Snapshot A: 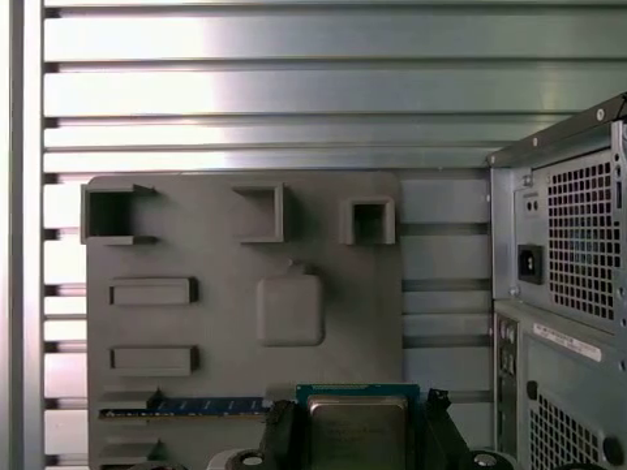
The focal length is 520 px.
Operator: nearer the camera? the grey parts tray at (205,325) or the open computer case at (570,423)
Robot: open computer case
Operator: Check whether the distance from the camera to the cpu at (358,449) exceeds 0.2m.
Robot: No.
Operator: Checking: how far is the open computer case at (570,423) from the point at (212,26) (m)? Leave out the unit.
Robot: 0.335
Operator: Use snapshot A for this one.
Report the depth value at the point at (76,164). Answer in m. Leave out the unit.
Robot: 0.373
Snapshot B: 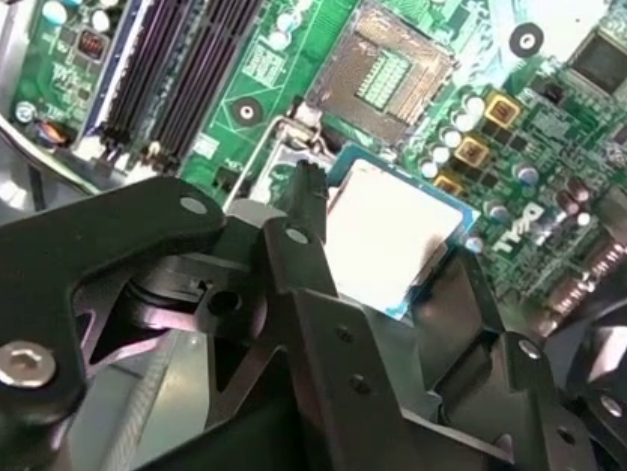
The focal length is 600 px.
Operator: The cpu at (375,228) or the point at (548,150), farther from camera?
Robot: point at (548,150)
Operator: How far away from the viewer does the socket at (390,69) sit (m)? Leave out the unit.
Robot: 0.222
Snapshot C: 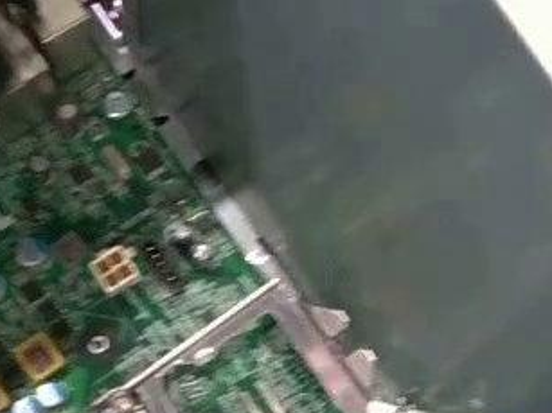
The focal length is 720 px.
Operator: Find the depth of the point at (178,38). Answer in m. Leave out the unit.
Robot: 0.178
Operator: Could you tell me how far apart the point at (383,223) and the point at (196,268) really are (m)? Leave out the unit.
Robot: 0.085
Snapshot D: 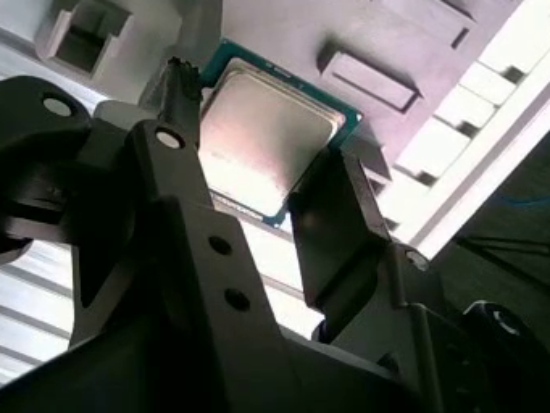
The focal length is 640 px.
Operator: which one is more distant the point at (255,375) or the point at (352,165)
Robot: point at (352,165)
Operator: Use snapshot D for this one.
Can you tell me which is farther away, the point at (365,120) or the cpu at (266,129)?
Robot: point at (365,120)
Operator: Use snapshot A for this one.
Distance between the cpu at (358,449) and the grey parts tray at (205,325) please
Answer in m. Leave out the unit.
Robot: 0.233
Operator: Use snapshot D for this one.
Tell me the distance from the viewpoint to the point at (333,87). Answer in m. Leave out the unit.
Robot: 0.366
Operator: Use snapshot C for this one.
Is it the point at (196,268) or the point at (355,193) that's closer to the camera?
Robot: point at (355,193)
